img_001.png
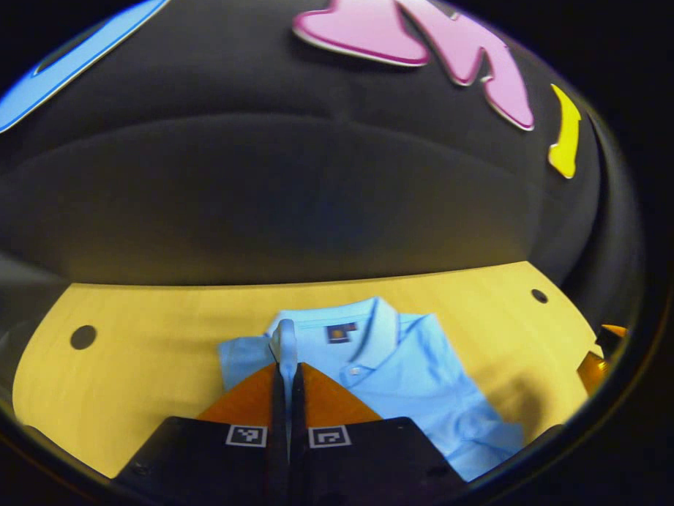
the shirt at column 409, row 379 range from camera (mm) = 218
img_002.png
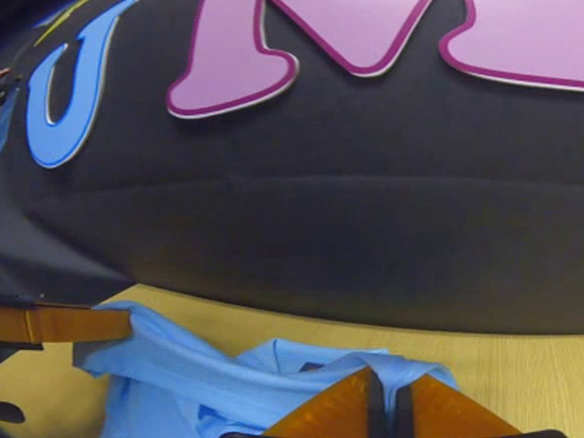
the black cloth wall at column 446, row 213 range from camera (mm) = 210
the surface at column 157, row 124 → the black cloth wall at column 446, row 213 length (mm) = 295
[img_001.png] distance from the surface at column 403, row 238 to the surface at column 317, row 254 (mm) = 112
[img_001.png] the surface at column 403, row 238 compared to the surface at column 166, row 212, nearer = surface at column 166, row 212
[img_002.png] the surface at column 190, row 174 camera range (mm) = 302
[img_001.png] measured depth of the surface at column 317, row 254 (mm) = 284
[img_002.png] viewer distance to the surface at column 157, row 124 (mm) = 277
